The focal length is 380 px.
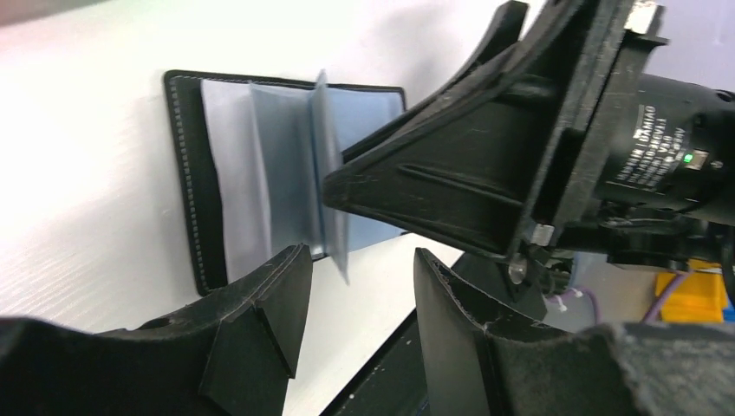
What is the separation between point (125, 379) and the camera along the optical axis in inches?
1.80

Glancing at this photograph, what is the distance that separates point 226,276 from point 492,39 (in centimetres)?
17.5

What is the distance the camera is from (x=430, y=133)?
0.142 meters

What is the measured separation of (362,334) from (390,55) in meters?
0.192

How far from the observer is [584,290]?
1.489 ft

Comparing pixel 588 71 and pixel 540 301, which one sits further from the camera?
pixel 540 301

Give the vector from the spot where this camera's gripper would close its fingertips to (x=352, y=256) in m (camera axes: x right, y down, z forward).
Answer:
(-0.009, 0.012, 0.096)

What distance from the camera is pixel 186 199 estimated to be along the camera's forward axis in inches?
7.04

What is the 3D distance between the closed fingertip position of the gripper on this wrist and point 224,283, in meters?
0.082

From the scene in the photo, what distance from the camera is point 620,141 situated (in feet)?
0.460

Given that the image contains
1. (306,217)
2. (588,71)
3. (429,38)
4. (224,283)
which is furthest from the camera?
(429,38)

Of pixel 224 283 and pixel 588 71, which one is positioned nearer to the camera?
pixel 588 71

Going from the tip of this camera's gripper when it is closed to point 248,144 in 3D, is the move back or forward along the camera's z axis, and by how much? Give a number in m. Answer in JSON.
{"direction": "forward", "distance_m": 0.045}

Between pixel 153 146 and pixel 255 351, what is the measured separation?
0.430ft

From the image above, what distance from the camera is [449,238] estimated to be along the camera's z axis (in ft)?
0.489

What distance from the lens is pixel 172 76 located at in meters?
0.175

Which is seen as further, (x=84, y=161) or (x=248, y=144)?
(x=248, y=144)

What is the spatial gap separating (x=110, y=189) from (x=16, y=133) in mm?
36

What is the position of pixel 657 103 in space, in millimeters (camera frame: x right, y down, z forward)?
(108, -41, 141)

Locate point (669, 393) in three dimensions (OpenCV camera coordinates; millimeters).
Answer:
(23, 14, 29)

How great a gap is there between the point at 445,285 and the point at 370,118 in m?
0.171

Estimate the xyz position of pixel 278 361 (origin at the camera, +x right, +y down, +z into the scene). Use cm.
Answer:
(-2.6, 4.1, 10.2)

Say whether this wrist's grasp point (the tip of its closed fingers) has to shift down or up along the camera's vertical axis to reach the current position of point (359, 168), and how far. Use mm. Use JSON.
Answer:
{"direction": "up", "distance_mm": 34}

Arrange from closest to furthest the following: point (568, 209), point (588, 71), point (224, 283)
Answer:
point (588, 71) < point (568, 209) < point (224, 283)

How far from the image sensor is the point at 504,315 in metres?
0.080

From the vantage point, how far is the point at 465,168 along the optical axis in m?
0.146

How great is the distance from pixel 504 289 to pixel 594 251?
0.294 feet
